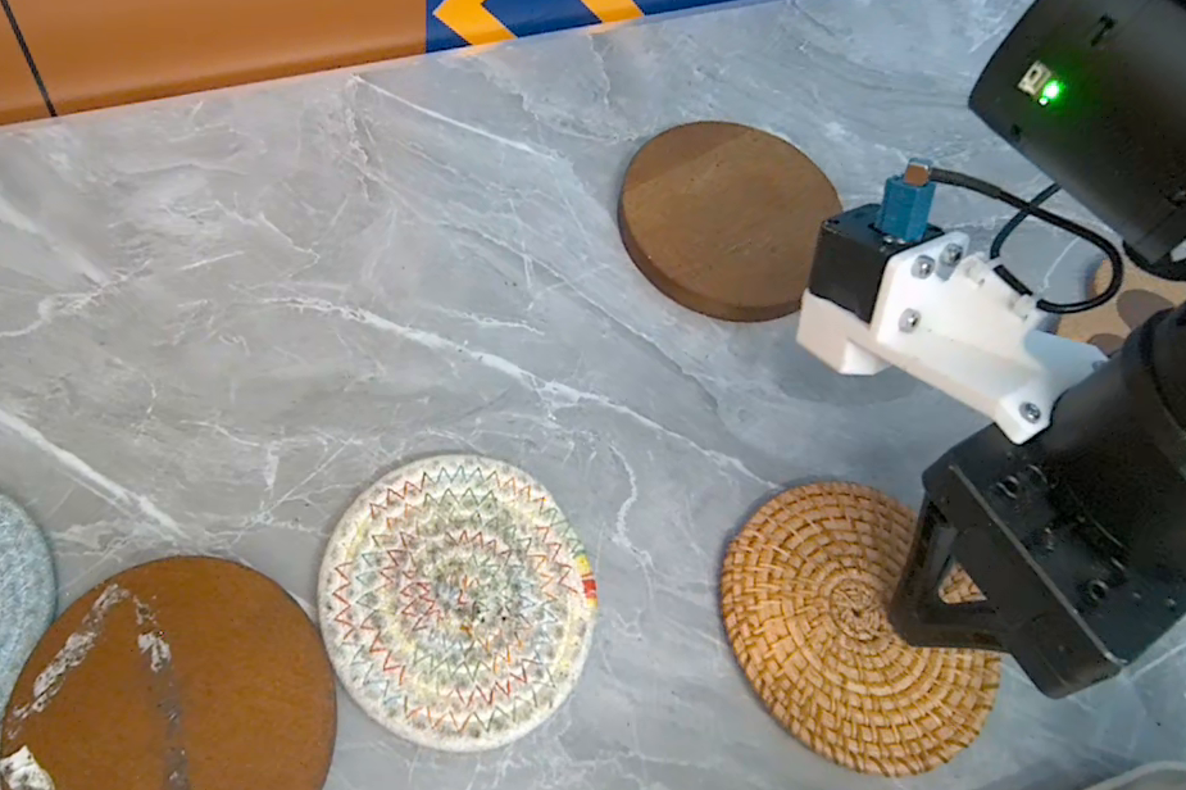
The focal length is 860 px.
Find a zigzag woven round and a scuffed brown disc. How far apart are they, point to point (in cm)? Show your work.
Zigzag woven round: pixel (458, 599), depth ~ 32.4 cm
Scuffed brown disc: pixel (169, 731), depth ~ 29.2 cm
Difference in the image plane ~ 10.2 cm
Depth difference = 32.4 - 29.2 = 3.2 cm
Straight-line distance = sqrt(difference in the image plane**2 + depth difference**2) = sqrt(10.2**2 + 3.2**2) = 10.7 cm
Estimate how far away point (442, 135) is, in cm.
44.1
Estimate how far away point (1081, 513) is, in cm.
23.8
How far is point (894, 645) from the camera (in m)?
0.332
